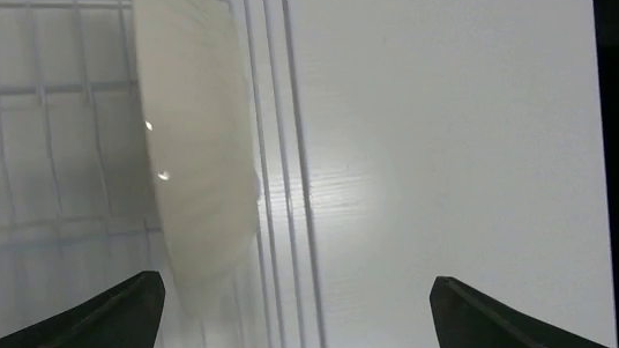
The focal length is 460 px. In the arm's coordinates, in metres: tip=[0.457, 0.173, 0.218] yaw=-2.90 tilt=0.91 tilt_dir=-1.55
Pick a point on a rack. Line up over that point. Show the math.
Rack: pixel (40, 216)
Going straight down, the gripper lands at: (219, 252)
Error right in the picture ~ -0.131 m
Error up in the picture ~ 0.028 m
Picture right, in the arm's axes = (cos(yaw), sin(yaw)) = (cos(-2.90), sin(-2.90)) = (-0.971, -0.239)
Picture up, in the arm's axes = (-sin(yaw), cos(yaw)) = (0.239, -0.971)
Move = error right * picture right + error up * picture up = -0.131 * (-0.971, -0.239) + 0.028 * (0.239, -0.971) = (0.134, 0.004) m
New position = tip + move = (0.457, 0.173) + (0.134, 0.004) = (0.591, 0.177) m
Length of the move = sqrt(0.134**2 + 0.004**2) = 0.134 m
Lined up to begin with (within 0.02 m)? 0.134 >= 0.02, so no
